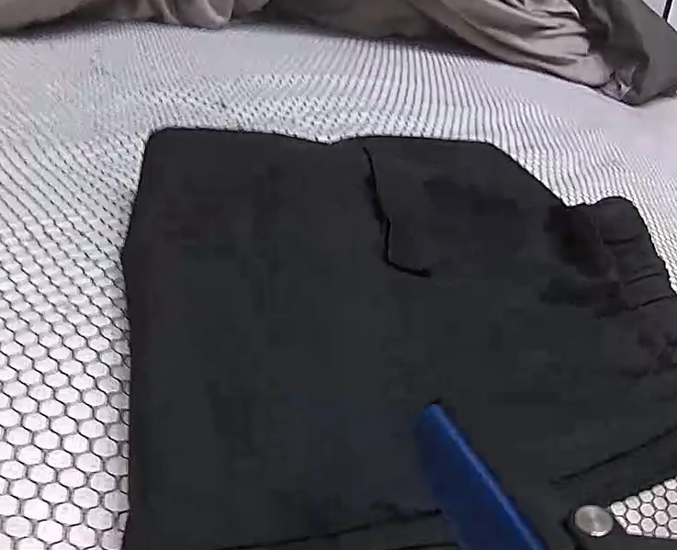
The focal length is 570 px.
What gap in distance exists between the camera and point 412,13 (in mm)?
824

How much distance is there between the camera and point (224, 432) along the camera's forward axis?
254mm

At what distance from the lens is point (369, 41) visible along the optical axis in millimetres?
866

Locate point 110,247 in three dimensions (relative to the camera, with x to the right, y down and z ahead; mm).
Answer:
(-150, -18, 356)

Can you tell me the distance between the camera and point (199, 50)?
68.2cm

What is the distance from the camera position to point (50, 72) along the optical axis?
0.557m

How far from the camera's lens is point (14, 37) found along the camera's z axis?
24.59 inches

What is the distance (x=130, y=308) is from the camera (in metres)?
0.302

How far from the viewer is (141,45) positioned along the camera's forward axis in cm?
66.2

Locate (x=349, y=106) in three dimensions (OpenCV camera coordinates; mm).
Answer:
(19, -200, 671)

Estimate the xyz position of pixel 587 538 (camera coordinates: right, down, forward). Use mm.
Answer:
(42, 40, 77)

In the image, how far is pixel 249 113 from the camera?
0.590 meters
